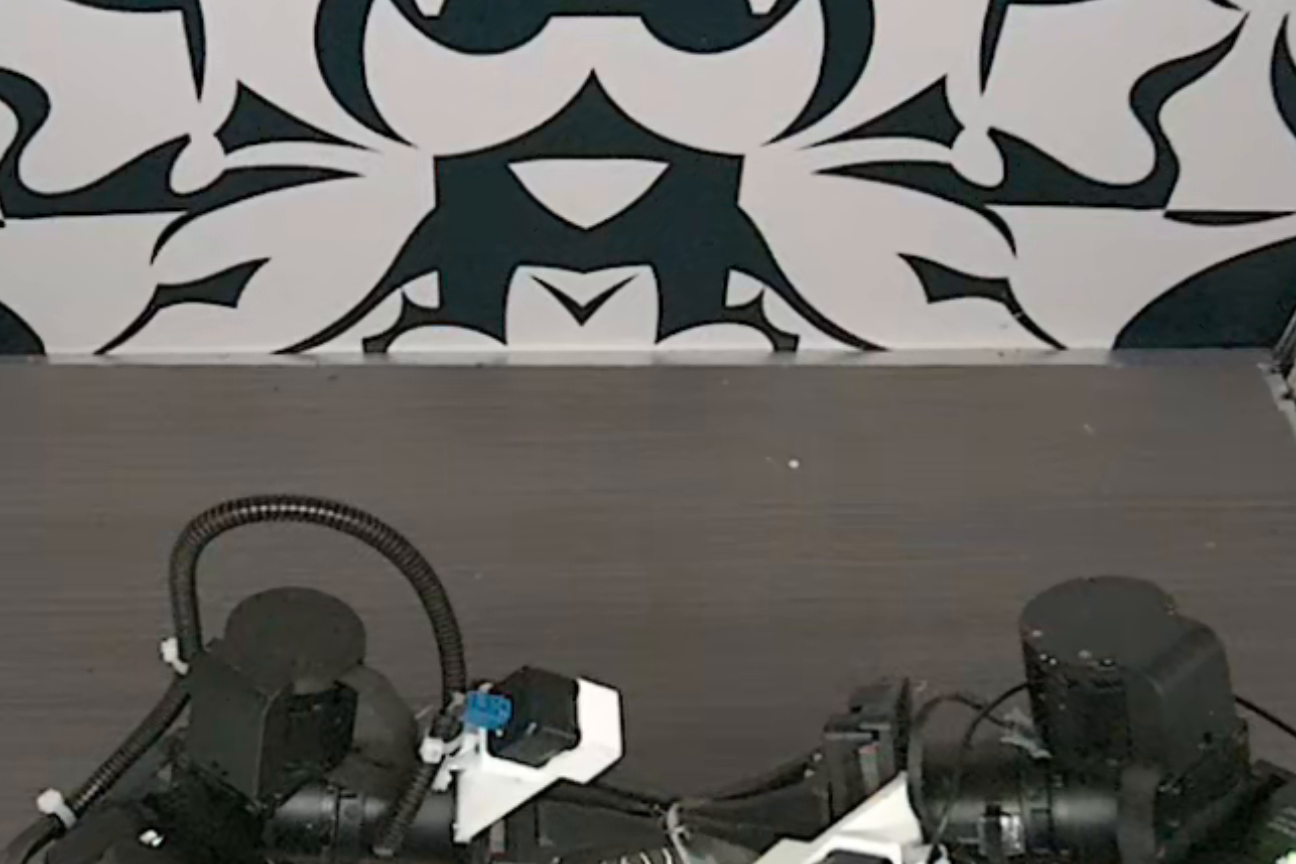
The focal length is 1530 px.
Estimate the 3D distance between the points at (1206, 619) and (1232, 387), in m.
0.795
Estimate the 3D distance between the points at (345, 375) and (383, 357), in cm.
5.8
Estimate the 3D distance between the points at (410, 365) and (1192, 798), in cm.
81.8
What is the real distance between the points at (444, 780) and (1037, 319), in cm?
82.3
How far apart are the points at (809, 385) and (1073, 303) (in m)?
0.221
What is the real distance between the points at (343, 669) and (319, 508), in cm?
8.8
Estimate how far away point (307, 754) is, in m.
0.615
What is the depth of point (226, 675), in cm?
58.8
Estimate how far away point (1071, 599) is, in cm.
57.3
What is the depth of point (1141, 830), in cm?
58.1
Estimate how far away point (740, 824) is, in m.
0.647
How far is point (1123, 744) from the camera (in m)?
0.562
